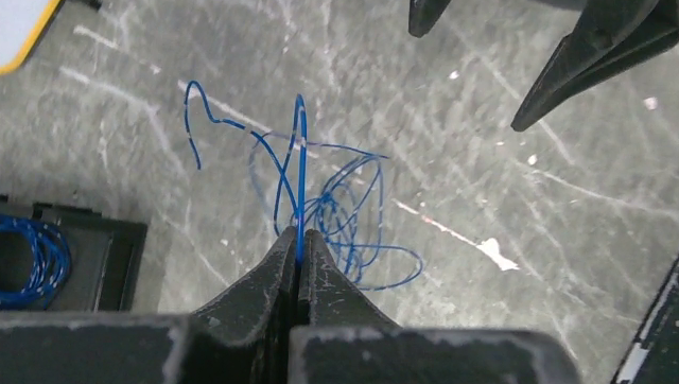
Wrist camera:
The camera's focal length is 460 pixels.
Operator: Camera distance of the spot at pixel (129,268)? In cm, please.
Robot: Looks like 35.7 cm.
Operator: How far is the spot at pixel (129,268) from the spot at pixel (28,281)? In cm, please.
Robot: My estimate is 10.6 cm.
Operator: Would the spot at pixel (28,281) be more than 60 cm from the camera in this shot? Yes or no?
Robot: No
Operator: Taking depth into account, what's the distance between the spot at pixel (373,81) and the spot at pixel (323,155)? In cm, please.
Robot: I get 7.7 cm.
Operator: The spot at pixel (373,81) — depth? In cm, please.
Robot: The camera is 39.0 cm from the spot at pixel (373,81).
